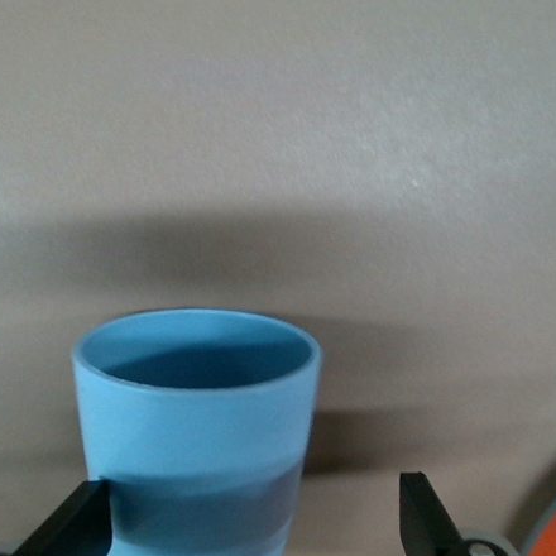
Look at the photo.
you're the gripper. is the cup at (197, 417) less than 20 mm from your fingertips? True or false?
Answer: False
